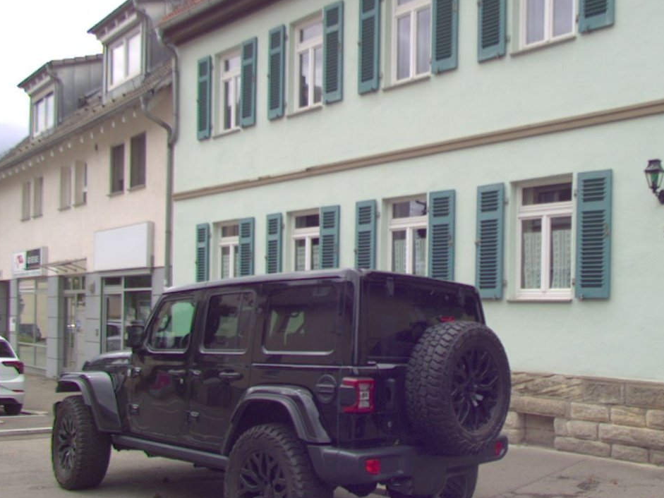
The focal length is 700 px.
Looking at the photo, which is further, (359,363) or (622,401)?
(622,401)

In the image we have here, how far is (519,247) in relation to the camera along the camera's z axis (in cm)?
848

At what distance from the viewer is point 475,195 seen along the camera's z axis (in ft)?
29.3

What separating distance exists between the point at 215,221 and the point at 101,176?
5.52 meters

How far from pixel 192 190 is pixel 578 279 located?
8.33m

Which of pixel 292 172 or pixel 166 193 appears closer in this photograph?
pixel 292 172

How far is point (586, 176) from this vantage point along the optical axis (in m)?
7.77

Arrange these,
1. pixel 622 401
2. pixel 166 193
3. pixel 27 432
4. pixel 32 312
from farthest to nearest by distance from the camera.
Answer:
pixel 32 312, pixel 166 193, pixel 27 432, pixel 622 401

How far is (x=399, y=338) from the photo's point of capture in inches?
183

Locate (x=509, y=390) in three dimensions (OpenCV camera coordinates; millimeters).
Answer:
(1213, 938, 4657)

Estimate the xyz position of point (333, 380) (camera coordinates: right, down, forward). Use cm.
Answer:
(1, 79, 430)

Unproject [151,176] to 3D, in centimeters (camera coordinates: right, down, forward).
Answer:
(-375, -144, 1532)

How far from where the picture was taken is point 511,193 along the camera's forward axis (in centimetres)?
857

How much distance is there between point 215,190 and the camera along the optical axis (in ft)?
43.5

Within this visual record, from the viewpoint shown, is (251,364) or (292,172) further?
(292,172)

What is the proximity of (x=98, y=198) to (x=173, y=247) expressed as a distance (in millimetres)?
4301

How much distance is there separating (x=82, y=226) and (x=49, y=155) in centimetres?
259

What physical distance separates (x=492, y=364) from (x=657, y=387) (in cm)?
334

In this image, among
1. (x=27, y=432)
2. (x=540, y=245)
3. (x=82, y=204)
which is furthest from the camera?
(x=82, y=204)

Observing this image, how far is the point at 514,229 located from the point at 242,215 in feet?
18.4

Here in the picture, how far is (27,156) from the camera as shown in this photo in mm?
21233

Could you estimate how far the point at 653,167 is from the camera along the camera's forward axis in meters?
7.26

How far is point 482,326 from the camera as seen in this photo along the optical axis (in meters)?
4.56
